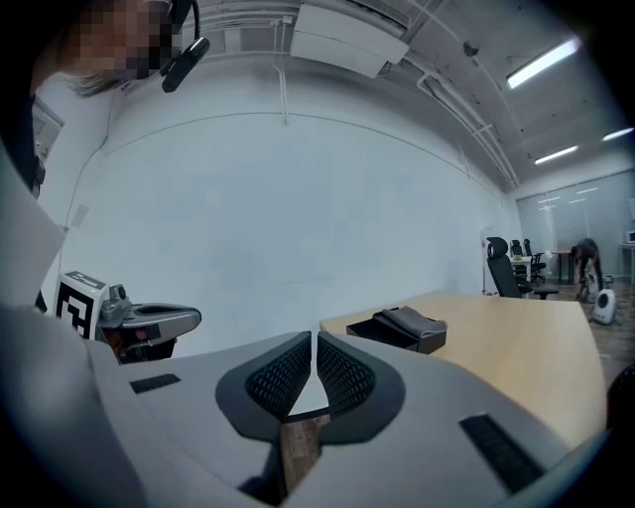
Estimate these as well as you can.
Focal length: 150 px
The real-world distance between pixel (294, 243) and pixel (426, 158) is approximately 157.2 cm.
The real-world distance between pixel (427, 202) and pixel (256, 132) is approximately 140.6 cm.
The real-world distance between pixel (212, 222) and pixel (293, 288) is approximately 54.5 cm.
